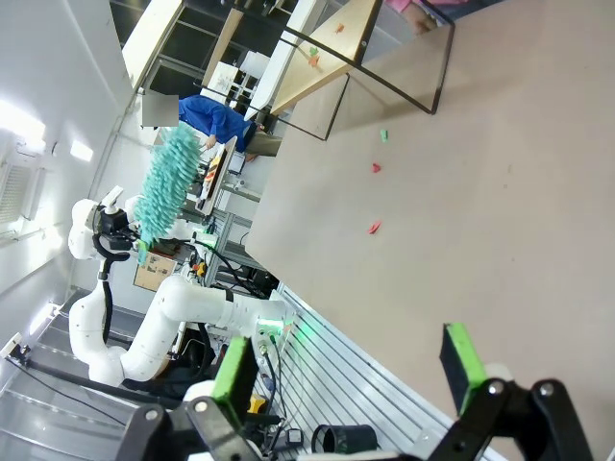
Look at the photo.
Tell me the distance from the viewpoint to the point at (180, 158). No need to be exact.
24 inches
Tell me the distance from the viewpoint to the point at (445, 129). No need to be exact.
18 inches
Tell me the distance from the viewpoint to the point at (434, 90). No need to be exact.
20 inches
